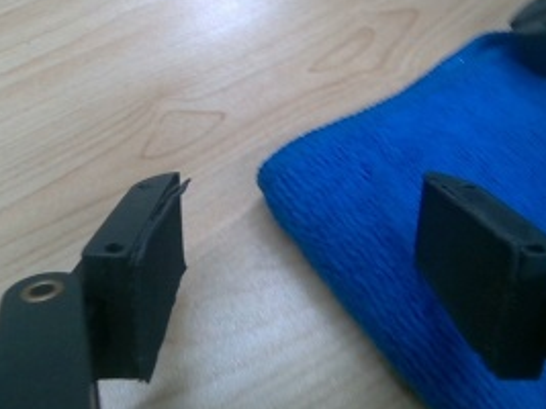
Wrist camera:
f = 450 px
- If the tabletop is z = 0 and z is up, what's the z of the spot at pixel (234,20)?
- 0.0 cm.
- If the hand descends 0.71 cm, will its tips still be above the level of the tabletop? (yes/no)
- Yes.
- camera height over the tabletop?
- 11.8 cm.
